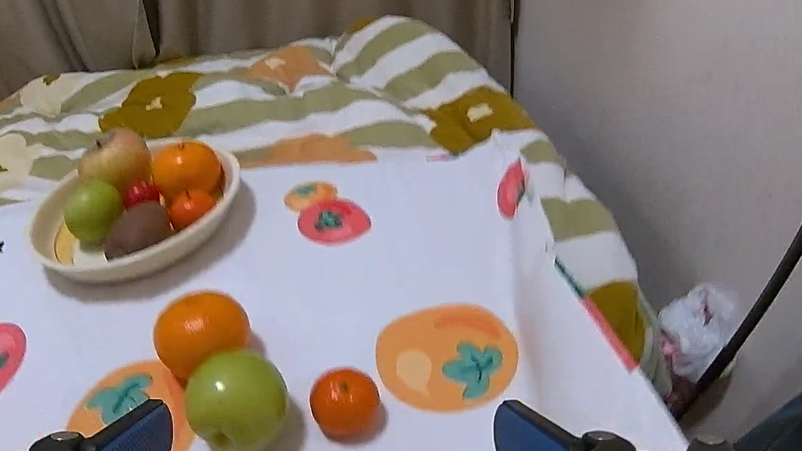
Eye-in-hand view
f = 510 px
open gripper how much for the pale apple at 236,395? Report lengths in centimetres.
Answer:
5.4
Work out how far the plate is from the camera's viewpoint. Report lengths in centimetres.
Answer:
40.9
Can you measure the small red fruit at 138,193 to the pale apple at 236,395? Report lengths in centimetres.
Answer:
24.5
